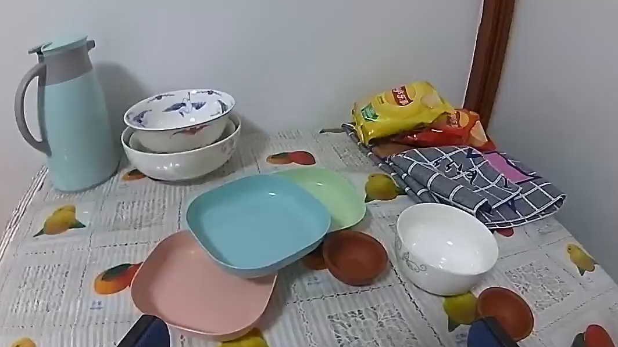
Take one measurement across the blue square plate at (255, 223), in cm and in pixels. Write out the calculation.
Actual size: about 13.5 cm
Edges: (205, 250), (310, 194)
Apparent size = sqrt((310 - 205)^2 + (250 - 194)^2) = 119 px
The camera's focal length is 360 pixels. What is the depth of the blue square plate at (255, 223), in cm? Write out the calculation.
Distance from the camera = focal length * actual size / apparent size = 360 * 13.5 / 119 = 40.8 cm
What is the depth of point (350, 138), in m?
0.69
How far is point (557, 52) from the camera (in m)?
0.56
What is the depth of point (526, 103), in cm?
68.0
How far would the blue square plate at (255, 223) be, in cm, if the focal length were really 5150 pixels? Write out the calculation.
Distance from the camera = focal length * actual size / apparent size = 5150 * 13.5 / 119 = 584.2 cm
